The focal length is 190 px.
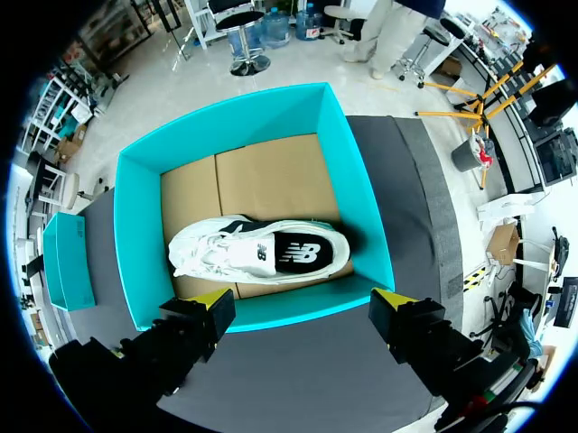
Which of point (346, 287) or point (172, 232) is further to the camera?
point (172, 232)

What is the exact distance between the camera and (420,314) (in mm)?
63

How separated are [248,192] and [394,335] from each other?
0.316m

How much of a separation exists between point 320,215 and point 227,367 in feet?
1.246

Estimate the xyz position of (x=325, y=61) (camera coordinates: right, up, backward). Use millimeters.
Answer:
(213, 1536, -1328)

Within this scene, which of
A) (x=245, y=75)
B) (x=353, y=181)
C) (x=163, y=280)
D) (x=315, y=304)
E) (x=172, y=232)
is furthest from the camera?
(x=245, y=75)

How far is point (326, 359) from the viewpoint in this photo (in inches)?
12.14

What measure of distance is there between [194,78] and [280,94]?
196.4 centimetres

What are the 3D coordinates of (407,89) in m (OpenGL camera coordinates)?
(1.034, 1.312, -1.327)

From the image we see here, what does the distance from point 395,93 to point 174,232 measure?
1.917m

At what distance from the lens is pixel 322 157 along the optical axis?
1.140 ft

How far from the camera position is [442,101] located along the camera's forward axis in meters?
1.339

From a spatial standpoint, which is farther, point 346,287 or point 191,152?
point 191,152

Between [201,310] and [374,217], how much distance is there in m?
0.190

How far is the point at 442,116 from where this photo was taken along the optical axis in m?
1.280

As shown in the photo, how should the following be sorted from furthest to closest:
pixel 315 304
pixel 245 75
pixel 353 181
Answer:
pixel 245 75, pixel 353 181, pixel 315 304

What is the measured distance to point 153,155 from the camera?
0.832 ft

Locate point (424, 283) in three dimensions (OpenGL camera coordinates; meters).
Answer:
(0.261, -0.133, -0.335)

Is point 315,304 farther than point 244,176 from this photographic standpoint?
No

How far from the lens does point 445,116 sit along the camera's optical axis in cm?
128.6

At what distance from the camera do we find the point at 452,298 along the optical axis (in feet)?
1.101

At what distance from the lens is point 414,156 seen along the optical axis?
36.8 cm

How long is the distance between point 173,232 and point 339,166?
0.333 metres
